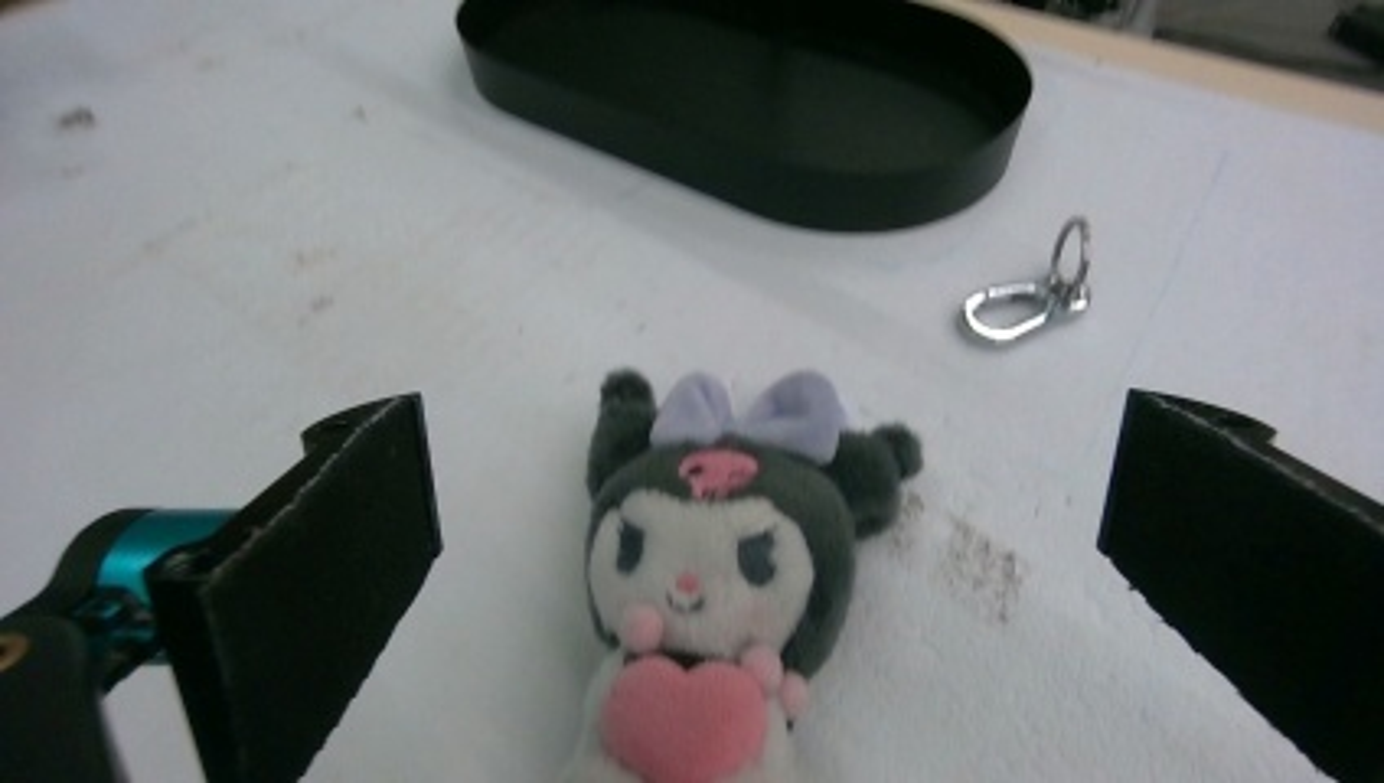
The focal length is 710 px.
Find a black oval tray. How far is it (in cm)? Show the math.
Location: (827, 109)
Opposite edges: (520, 115), (1020, 115)
Size in the image = 1020 - 520 = 500 px
Real size: about 23.3 cm
Depth = focal length * real size / size in the image = 710 * 23.3 / 500 = 33.1 cm
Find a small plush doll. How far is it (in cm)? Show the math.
Location: (736, 497)
Opposite edges: (590, 570), (851, 588)
Size in the image = sqrt((851 - 590)^2 + (588 - 570)^2) = 262 px
Real size: about 5.7 cm
Depth = focal length * real size / size in the image = 710 * 5.7 / 262 = 15.4 cm
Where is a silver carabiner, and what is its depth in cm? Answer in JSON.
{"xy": [1059, 295], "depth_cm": 25.2}
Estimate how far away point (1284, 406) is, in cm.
22.5
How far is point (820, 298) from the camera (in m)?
0.27
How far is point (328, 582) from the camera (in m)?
0.07
